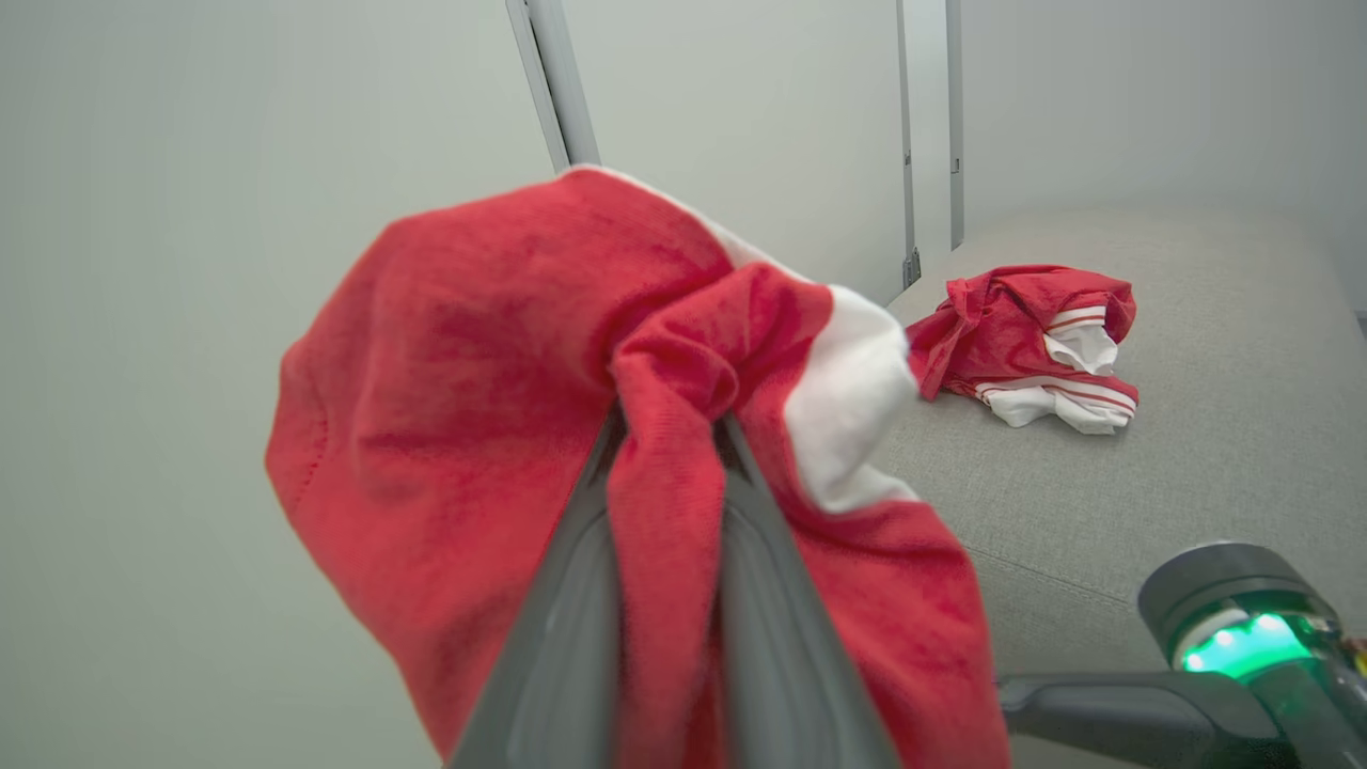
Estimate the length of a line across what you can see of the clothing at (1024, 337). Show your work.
Real span ≈ 15.4 cm
Opposite edges: (1017, 427), (1031, 265)
Span in pixels = √((1031 - 1017)² + (427 - 265)²) = 163 px
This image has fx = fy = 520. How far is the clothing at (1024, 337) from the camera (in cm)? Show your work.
Distance = focal length · real span / span in pixels = 520 · 15.4 / 163 = 49.1 cm
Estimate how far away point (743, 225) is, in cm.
91.9
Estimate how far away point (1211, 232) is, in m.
0.79
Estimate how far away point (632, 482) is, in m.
0.07
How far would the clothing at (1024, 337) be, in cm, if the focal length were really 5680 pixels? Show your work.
Distance = focal length · real span / span in pixels = 5680 · 15.4 / 163 = 536.6 cm
